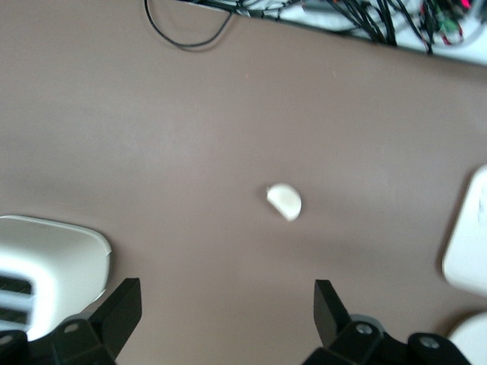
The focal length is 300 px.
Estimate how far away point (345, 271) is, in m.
0.543
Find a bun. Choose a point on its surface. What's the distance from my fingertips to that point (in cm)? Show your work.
Where the fingertips would meet: pixel (227, 297), depth: about 16.4 cm
Bun: pixel (284, 202), depth: about 50.9 cm
Forward = object depth - fingertip depth = 50.9 - 16.4 = 34.5 cm
Right of the fingertips: about 7.6 cm
Down from the fingertips: about -3.3 cm
Distance = sqrt(forward^2 + right^2 + down^2) = sqrt(34.5^2 + 7.6^2 + (-3.3)^2) = 35.5 cm
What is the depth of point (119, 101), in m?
0.523
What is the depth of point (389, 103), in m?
0.525
